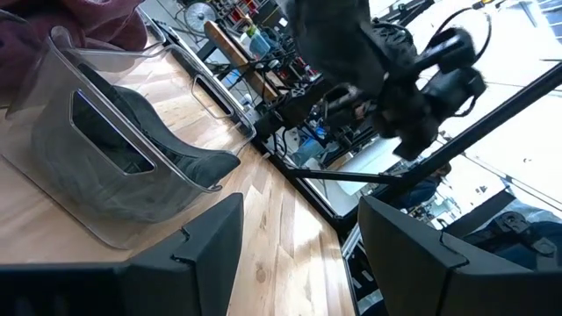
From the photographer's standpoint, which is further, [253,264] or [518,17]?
[518,17]

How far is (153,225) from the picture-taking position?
292 millimetres

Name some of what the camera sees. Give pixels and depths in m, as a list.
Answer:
- dark hat [171,150]: 0.383 m

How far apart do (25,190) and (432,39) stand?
438mm

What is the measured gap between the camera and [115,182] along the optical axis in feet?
0.722

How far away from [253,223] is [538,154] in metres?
4.521

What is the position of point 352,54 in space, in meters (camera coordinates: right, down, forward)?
(0.075, -0.115, 0.308)

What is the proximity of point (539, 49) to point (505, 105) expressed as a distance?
396.0cm

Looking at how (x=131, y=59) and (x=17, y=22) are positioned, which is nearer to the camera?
(x=17, y=22)

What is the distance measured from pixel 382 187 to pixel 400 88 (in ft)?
1.654

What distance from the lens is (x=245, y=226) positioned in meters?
0.443

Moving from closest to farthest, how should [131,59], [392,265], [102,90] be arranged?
[392,265], [102,90], [131,59]

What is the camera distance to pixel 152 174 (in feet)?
0.687

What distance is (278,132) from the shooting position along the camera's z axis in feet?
2.726

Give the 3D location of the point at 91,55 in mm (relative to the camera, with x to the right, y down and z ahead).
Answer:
(-185, -102, 272)

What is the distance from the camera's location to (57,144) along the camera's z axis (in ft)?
0.706

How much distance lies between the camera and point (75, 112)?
20.4 centimetres

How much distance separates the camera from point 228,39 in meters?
2.199
